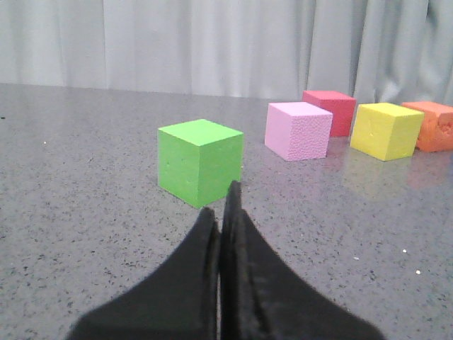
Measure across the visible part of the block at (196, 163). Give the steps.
Actual size ≈ 8.1 cm
Endpoints: (158, 163), (241, 163)
Size in pixels = 241 - 158 = 83 px
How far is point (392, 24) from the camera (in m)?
0.76
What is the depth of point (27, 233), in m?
0.27
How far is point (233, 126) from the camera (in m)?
0.57
